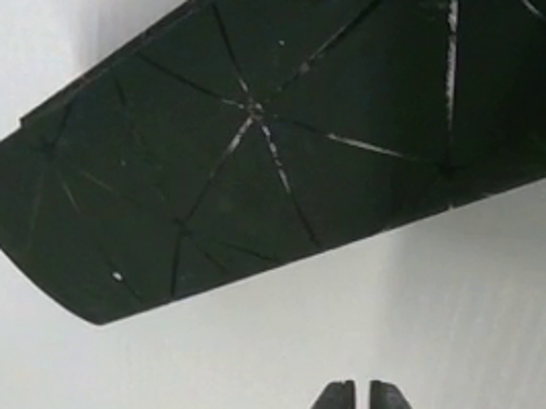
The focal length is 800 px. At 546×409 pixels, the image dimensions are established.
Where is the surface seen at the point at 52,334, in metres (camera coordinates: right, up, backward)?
(-0.079, -0.046, -0.294)

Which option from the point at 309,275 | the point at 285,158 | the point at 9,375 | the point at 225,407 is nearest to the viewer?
the point at 285,158

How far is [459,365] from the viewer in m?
0.192

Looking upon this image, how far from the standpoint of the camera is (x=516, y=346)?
181 millimetres

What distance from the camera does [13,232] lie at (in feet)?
0.688

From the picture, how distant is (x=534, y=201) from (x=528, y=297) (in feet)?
0.073

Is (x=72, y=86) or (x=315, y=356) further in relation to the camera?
(x=315, y=356)

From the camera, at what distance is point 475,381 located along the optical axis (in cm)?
19.0

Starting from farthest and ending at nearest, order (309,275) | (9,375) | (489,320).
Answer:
1. (9,375)
2. (309,275)
3. (489,320)

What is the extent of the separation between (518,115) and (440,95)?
0.014 m

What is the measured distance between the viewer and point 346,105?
0.148 m

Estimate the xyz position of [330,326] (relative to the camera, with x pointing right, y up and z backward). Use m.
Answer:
(0.015, -0.032, -0.216)

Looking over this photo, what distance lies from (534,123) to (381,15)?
0.103 feet

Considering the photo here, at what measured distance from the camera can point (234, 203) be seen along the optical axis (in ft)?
0.562

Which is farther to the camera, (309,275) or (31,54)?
(31,54)

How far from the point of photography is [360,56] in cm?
14.2

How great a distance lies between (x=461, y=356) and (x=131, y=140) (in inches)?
3.60

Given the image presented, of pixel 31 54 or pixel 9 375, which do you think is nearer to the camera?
pixel 31 54

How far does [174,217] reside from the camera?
7.14 inches

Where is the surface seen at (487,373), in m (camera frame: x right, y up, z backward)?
(0.052, -0.040, -0.188)

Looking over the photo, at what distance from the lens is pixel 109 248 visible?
7.75 inches

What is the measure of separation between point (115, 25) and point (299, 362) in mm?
109

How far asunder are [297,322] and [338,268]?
2.3cm
